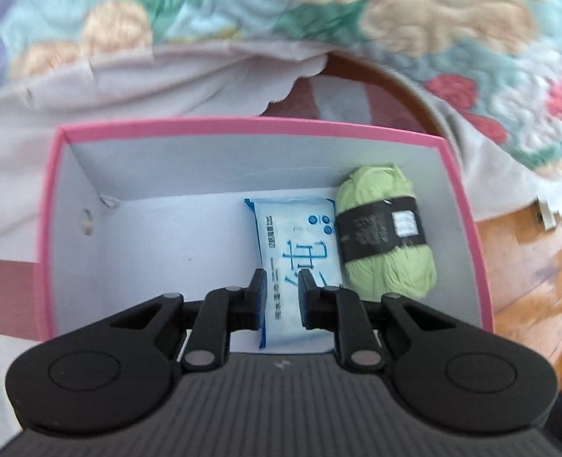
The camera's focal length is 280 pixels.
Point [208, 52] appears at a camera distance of 16.4 cm.
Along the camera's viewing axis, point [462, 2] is 8.9 cm out.
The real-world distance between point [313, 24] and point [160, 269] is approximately 20.8 cm.
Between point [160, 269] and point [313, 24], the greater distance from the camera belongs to point [160, 269].
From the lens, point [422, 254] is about 20.8 cm away.
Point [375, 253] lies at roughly 20.8 cm from the camera.
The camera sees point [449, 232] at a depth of 21.3 cm.
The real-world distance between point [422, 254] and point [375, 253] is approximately 4.2 cm.
